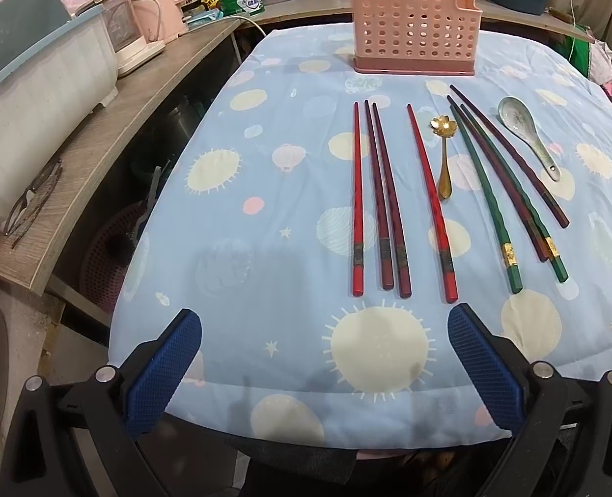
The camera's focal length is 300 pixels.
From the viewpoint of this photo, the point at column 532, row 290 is 17.5 centimetres away.
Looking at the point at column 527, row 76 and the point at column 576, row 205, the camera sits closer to the point at column 576, row 205.
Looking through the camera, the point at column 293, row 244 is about 23.6 centimetres away.
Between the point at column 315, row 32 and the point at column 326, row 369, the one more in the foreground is the point at column 326, row 369.
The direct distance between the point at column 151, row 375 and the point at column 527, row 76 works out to 56.5 centimetres.
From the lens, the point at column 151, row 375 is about 7.4 centimetres away.
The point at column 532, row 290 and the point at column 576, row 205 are 12.1 centimetres apart.
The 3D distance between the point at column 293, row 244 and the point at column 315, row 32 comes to 51.5 centimetres.
